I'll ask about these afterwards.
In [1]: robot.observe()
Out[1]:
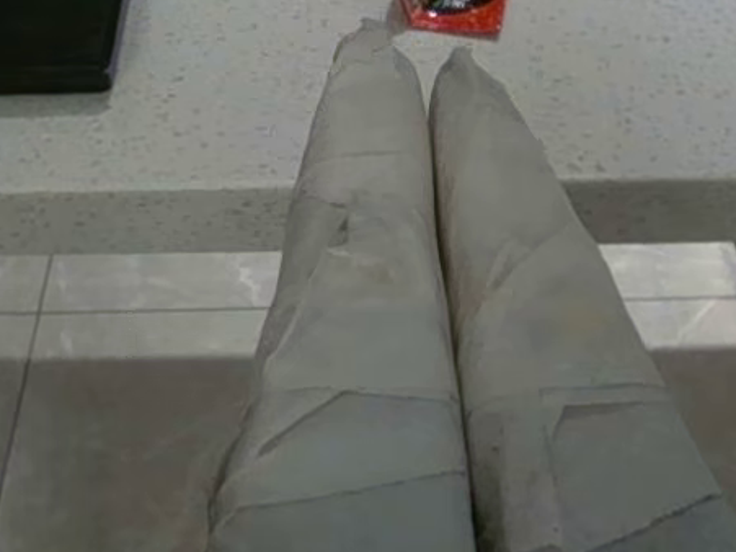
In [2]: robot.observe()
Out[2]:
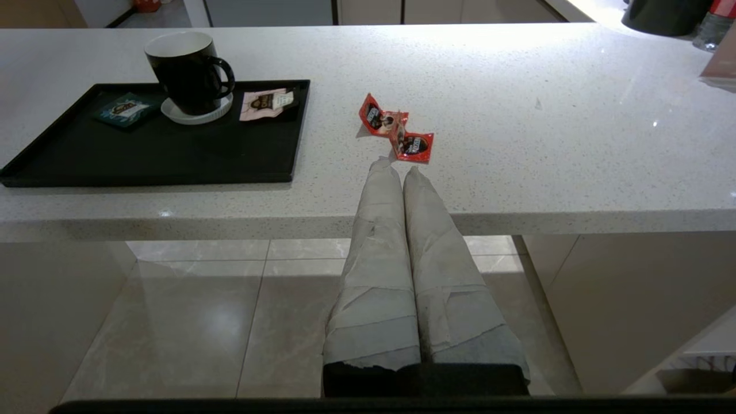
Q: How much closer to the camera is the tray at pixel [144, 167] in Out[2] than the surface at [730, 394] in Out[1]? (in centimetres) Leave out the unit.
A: 99.9
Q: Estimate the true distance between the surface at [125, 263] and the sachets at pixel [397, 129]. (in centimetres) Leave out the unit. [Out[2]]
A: 137.0
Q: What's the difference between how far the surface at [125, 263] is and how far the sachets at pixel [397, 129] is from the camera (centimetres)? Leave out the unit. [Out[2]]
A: 91.7
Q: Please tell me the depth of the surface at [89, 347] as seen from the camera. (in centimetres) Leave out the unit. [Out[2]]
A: 124.2
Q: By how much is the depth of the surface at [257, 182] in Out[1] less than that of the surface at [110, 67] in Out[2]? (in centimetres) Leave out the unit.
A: 23.1
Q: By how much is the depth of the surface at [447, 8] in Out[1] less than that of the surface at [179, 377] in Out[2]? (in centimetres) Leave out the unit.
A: 71.3
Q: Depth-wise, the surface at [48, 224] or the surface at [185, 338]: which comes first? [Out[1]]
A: surface at [48, 224]
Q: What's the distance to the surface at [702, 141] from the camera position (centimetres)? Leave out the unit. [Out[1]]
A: 41.8
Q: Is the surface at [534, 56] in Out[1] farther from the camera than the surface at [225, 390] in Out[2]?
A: no
